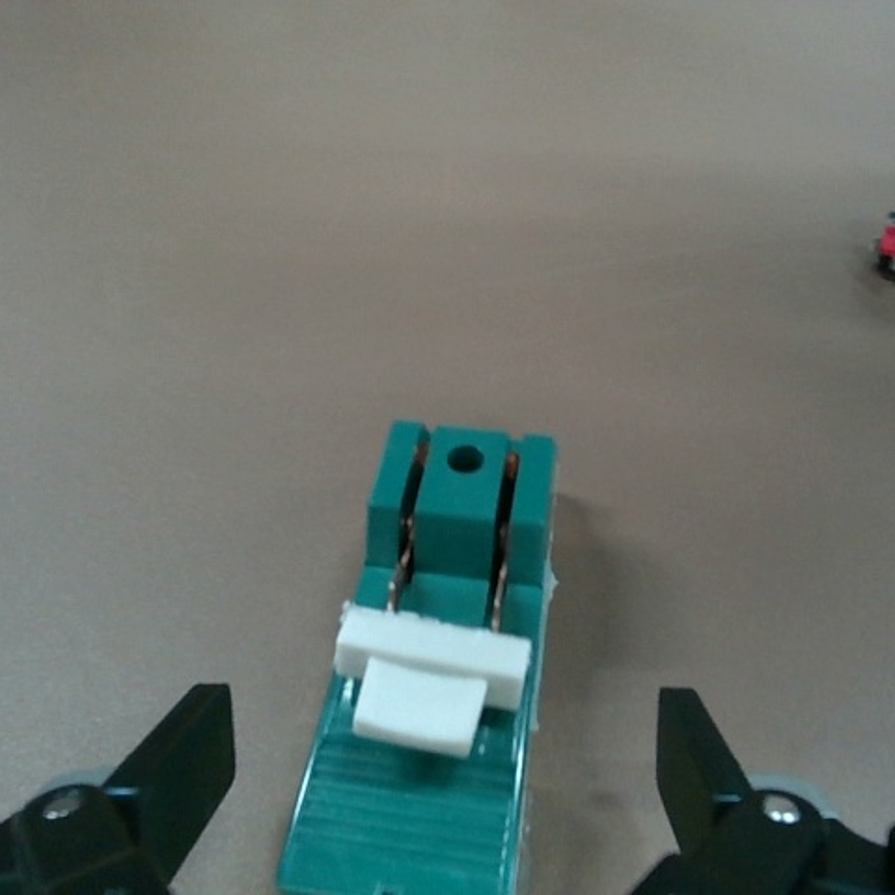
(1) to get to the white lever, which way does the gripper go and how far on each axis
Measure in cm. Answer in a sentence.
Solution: Move the gripper 0.2 cm left, 2.3 cm up and 2.5 cm back.
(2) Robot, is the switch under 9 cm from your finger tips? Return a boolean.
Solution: True
